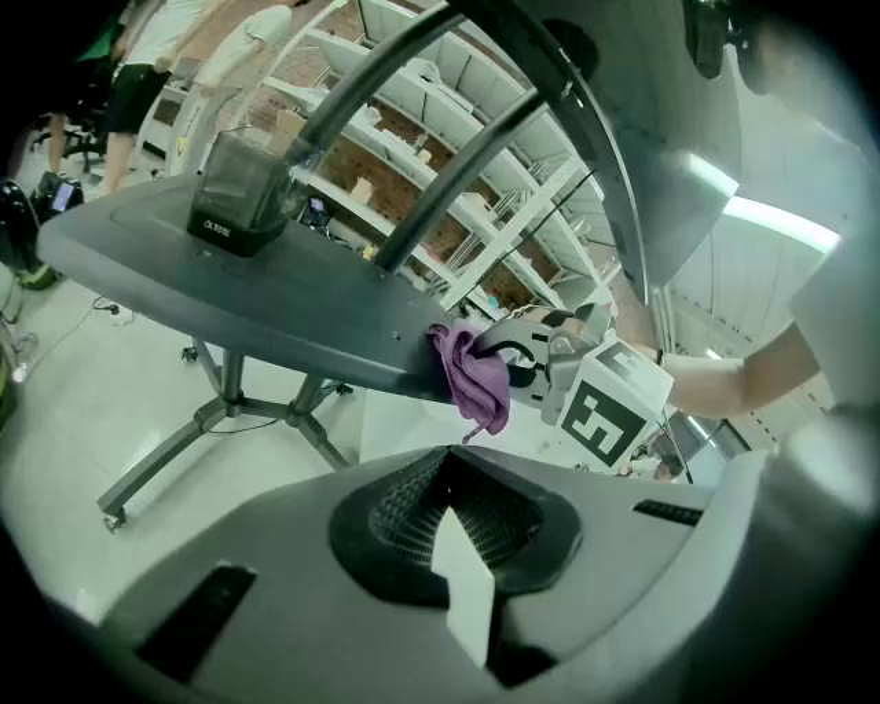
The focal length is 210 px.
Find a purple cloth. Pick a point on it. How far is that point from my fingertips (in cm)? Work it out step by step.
Where the fingertips would meet: pixel (455, 441), depth ≈ 11.0 cm
Purple cloth: pixel (477, 382), depth ≈ 20.5 cm
Forward = object depth - fingertip depth = 20.5 - 11.0 = 9.5 cm
Right of the fingertips ≈ 2.8 cm
Down from the fingertips ≈ -1.6 cm
Straight-line distance = sqrt(forward^2 + right^2 + down^2) = sqrt(9.5^2 + 2.8^2 + (-1.6)^2) = 10.0 cm
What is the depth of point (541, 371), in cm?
18.9
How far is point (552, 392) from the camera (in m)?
0.176
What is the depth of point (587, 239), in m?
1.861
